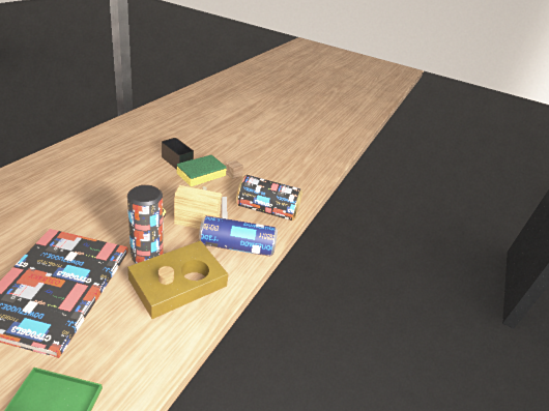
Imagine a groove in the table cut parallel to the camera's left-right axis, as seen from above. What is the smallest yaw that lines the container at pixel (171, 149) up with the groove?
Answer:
45°
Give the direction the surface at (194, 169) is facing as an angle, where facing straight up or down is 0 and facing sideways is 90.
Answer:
0°
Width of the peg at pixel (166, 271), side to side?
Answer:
2.3 cm
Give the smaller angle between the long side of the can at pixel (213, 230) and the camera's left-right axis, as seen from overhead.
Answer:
4°
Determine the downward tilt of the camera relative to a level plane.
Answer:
36°
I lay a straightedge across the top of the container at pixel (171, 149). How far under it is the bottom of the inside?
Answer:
3.8 cm
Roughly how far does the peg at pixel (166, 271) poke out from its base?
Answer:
1.5 cm
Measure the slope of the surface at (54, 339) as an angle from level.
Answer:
0°
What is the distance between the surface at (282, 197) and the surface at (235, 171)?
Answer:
16.6 cm
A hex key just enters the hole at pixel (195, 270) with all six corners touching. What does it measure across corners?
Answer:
4.4 cm
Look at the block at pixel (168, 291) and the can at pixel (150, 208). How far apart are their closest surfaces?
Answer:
0.8 cm
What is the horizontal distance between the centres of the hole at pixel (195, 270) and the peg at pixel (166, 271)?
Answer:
4.8 cm
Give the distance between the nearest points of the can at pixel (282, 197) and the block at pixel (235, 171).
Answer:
6.1 cm
